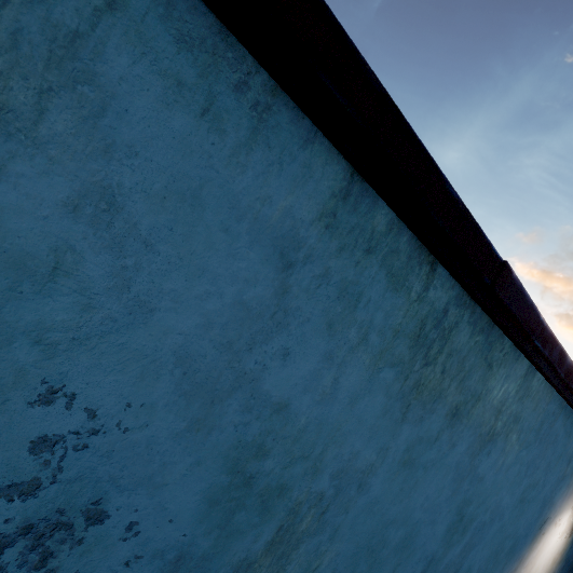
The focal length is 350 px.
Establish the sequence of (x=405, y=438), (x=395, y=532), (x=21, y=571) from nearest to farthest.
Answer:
(x=21, y=571) < (x=405, y=438) < (x=395, y=532)

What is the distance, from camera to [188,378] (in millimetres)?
1327

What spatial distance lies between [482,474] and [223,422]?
2722 mm

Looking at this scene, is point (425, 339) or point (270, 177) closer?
point (270, 177)

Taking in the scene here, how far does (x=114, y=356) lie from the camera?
1.17 m

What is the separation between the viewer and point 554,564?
17.4 feet

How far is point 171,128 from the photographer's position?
42.8 inches

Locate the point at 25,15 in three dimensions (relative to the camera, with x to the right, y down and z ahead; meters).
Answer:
(-0.64, -0.66, 0.87)

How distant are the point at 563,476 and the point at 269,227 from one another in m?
5.25

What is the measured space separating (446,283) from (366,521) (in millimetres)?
1642

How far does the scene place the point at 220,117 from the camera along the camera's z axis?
115cm

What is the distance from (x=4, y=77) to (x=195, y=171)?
20.0 inches

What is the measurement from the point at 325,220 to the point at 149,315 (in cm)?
79

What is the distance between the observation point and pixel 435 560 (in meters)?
2.96

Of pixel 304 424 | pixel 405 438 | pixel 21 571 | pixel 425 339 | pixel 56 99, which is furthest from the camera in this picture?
pixel 405 438

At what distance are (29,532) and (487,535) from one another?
409 centimetres

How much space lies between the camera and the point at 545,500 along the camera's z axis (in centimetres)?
412

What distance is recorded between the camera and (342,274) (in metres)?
1.59

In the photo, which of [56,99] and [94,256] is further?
[94,256]

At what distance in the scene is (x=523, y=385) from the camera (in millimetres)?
2915

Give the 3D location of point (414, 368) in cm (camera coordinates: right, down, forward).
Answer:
(77, 50, 206)

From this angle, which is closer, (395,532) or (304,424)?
(304,424)

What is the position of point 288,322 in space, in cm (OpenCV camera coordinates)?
(1, 16, 150)
